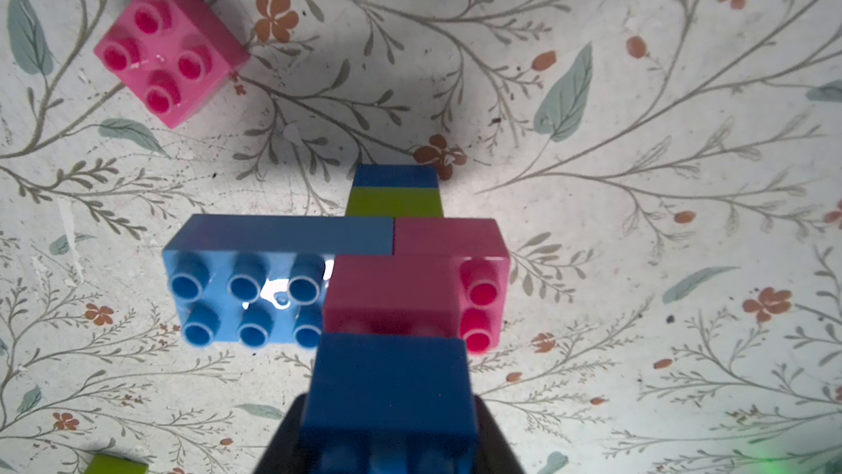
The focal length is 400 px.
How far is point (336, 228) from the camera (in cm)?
12.0
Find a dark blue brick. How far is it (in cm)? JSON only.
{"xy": [389, 382], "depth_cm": 7.9}
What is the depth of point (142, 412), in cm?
22.5
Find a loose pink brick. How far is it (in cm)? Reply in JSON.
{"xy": [171, 50], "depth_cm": 12.6}
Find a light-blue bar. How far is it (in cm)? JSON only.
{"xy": [240, 283], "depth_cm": 11.3}
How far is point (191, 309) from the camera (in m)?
0.118
